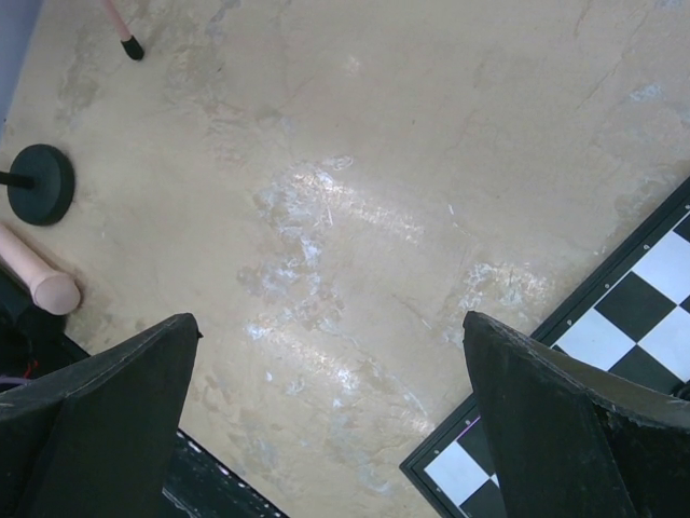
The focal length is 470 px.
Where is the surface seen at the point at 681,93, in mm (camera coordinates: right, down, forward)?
(240, -118, 339)

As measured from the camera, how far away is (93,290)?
579 millimetres

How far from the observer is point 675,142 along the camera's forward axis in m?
0.34

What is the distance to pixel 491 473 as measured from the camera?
13.82 inches

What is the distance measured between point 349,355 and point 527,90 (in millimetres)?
271

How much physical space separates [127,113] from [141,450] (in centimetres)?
57.1

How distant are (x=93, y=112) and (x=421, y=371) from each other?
20.95 inches

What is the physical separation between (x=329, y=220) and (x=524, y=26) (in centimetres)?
23.2

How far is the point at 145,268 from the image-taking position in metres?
0.54

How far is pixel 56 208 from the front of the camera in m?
0.60

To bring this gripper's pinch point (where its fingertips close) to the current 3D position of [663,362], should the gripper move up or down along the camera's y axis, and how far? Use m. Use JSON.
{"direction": "down", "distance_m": 0.040}

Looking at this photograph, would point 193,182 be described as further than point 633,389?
Yes

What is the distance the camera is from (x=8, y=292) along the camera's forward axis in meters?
0.60

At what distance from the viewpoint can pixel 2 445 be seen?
6.0cm

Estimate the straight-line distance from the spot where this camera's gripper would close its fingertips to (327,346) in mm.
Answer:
296

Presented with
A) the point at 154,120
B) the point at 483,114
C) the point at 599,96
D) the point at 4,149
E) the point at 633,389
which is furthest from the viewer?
the point at 4,149

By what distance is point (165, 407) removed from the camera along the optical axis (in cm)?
11.9

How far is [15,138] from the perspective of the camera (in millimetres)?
676

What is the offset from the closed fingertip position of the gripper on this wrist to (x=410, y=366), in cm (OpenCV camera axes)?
(6.2, 6.4, 25.6)

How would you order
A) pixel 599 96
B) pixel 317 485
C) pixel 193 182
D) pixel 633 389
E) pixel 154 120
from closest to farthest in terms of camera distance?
pixel 633 389, pixel 599 96, pixel 317 485, pixel 193 182, pixel 154 120

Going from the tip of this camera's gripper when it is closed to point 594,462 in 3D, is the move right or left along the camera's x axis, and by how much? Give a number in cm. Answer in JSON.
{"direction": "right", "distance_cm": 4.6}

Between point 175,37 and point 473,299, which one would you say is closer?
point 473,299

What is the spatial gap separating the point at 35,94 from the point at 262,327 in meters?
0.52

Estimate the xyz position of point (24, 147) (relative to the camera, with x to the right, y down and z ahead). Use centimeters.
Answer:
(-46.9, -16.3, 66.6)

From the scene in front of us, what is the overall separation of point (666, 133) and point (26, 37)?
866 millimetres

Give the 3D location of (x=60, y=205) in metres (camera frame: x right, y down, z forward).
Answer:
(-0.375, -0.070, 0.602)

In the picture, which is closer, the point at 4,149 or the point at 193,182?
the point at 193,182
